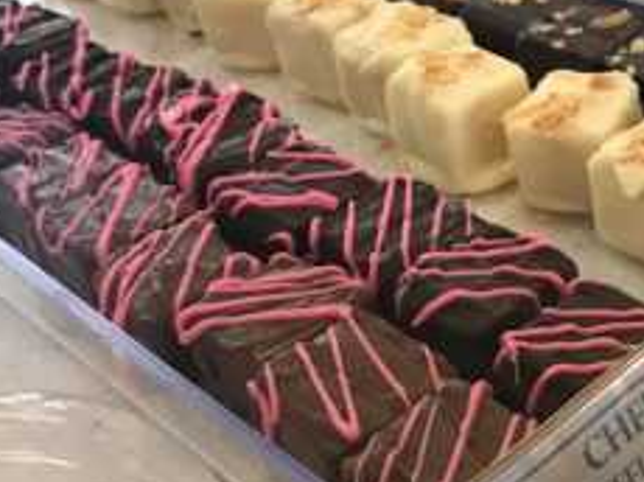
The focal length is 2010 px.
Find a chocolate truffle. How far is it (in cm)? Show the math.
Position in the image: (340, 390)
Endpoints: (259, 427), (429, 351)
Span in the image = √((429 − 259)² + (427 − 351)²) = 186 px
True span ≈ 2.9 cm
Distance = focal length × true span / span in the image = 2010 × 2.9 / 186 = 31.3 cm
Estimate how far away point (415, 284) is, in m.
0.344
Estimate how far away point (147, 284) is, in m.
0.338
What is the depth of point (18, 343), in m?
0.348
